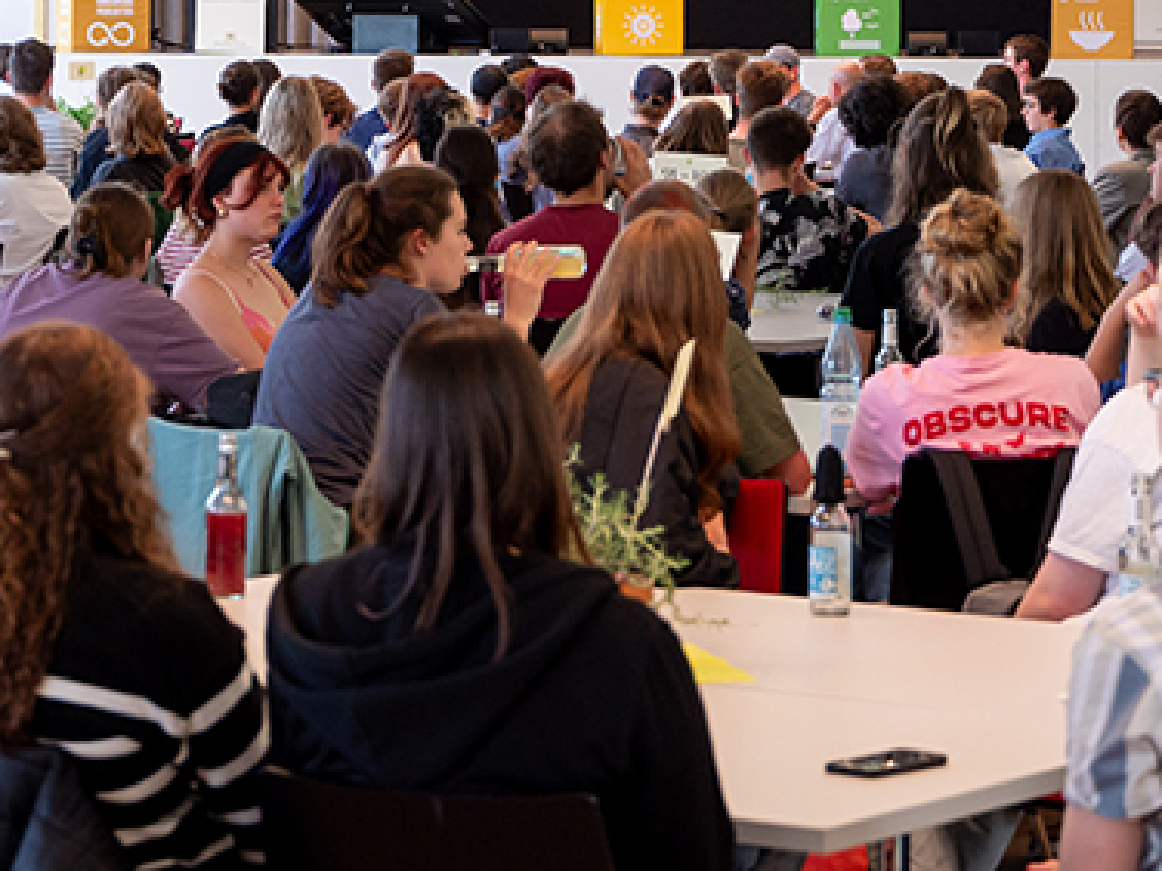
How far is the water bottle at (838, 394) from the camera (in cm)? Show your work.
Endpoints: (847, 307), (846, 463)
Real span ≈ 29.6 cm
Apparent span = √((847 - 846)² + (463 - 307)²) = 156 px
Focal length ≈ 2630 px
Depth = focal length · real span / apparent span = 2630 · 29.6 / 156 = 499.0 cm
